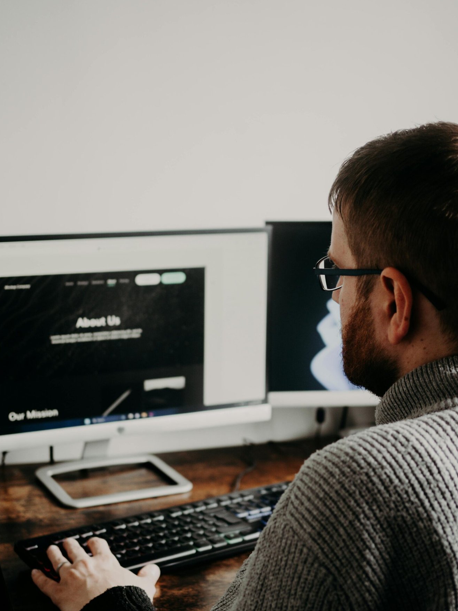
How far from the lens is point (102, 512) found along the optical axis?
4.56ft

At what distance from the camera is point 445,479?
694 mm

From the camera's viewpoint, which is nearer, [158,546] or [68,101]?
[158,546]

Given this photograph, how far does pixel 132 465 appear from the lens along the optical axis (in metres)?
1.65

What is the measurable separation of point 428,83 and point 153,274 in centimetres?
91

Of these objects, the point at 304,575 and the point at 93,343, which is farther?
the point at 93,343

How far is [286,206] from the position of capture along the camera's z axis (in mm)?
1790

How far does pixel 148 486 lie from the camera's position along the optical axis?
5.00ft

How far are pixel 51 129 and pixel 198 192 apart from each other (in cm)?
35

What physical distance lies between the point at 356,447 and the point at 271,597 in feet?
0.57

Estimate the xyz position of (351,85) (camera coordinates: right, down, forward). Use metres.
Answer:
(0.30, -0.54, 1.80)

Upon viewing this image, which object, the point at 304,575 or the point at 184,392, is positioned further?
the point at 184,392

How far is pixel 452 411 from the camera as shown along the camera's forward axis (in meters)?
0.76

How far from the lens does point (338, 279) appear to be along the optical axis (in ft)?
3.38

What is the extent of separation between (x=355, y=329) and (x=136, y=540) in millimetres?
548

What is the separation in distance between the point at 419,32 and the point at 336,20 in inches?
9.0

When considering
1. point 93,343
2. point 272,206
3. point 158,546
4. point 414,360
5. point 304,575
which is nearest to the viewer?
point 304,575

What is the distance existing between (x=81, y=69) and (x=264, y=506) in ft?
3.25

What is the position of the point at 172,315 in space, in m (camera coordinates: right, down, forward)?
(-0.12, 0.02, 1.52)

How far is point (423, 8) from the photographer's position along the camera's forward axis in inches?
71.9

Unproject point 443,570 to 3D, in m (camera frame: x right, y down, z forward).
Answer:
(0.20, 0.25, 0.68)

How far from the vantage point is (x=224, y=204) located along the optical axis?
5.71 feet

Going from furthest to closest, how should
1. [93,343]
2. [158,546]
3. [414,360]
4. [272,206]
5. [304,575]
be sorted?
[272,206] → [93,343] → [158,546] → [414,360] → [304,575]
